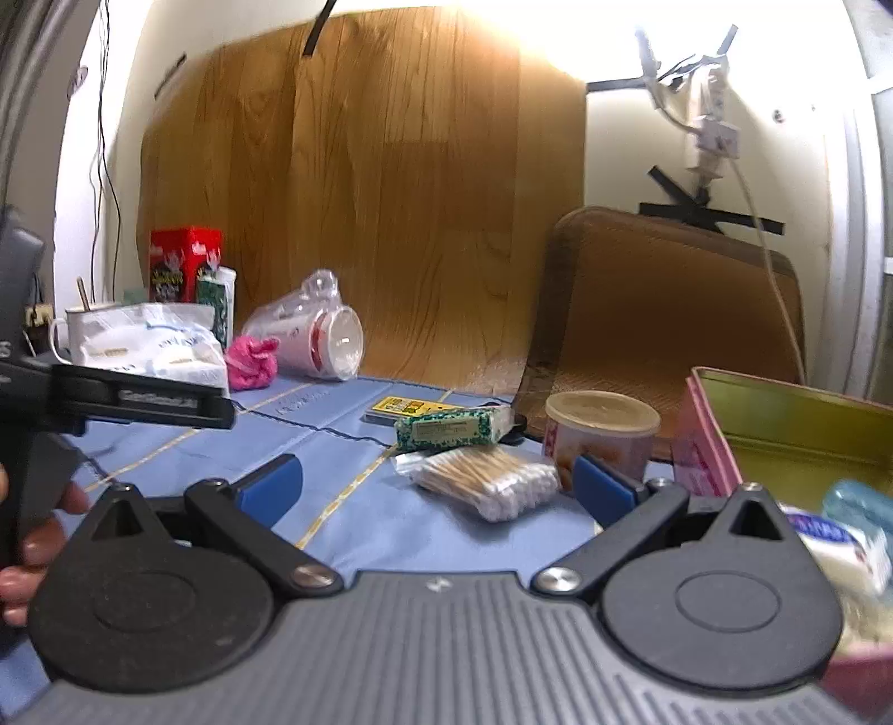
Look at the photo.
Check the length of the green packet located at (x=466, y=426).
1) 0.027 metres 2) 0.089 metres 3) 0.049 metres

2) 0.089 metres

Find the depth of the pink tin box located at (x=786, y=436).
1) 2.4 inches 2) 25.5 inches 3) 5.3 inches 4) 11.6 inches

4) 11.6 inches

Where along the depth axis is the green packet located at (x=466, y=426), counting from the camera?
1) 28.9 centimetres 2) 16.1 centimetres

1) 28.9 centimetres

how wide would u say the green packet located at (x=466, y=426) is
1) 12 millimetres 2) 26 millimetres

2) 26 millimetres

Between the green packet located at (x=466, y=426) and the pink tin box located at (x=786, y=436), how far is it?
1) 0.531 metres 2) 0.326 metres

2) 0.326 metres

